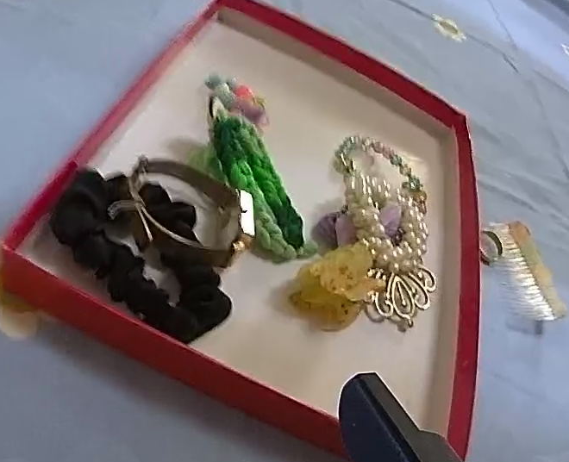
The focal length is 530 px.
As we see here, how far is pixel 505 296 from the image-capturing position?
33.0cm

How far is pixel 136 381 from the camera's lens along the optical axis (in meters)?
0.196

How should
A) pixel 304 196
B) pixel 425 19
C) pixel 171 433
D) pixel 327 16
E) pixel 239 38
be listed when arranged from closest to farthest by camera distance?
pixel 171 433, pixel 304 196, pixel 239 38, pixel 327 16, pixel 425 19

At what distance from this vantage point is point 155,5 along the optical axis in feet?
1.187

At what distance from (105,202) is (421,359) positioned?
0.176 meters

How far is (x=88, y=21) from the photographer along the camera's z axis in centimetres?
32.2

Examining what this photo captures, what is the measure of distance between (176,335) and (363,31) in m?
0.360

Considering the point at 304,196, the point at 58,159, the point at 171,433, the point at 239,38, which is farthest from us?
the point at 239,38

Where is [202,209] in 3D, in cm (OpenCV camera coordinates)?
(-4.1, -1.1, 26.3)

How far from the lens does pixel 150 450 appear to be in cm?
18.3

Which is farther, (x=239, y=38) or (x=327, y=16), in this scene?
(x=327, y=16)

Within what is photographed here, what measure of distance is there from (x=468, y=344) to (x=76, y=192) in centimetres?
20.2

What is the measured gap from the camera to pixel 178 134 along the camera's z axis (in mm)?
291

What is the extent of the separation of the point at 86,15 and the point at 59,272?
0.211 m

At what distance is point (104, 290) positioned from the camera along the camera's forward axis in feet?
0.673

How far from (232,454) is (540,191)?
37.0 centimetres

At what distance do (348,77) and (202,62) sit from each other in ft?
0.394

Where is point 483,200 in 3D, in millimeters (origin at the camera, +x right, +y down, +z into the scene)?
(154, -23, 390)

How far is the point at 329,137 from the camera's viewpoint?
349mm

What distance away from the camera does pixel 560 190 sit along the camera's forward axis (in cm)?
46.0

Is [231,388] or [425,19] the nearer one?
[231,388]

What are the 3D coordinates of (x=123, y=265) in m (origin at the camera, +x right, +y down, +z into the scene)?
(-0.063, 0.014, 0.202)
